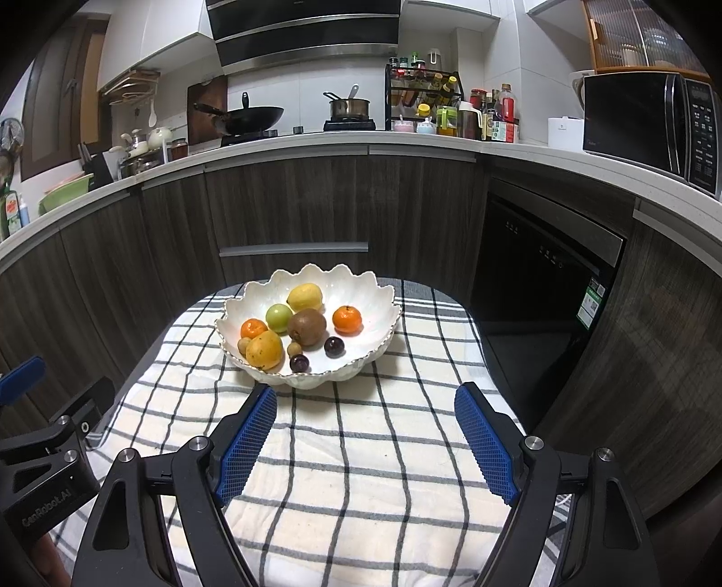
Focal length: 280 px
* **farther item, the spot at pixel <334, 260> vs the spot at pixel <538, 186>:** The spot at pixel <334, 260>
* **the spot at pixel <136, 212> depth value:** 81.8 centimeters
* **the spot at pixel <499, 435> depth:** 7.6 centimeters
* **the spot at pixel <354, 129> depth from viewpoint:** 88.9 centimeters
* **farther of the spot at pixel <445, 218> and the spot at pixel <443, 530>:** The spot at pixel <445, 218>
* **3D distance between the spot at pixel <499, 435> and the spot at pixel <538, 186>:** 64.6 centimeters
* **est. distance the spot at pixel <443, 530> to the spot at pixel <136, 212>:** 135.9 centimeters
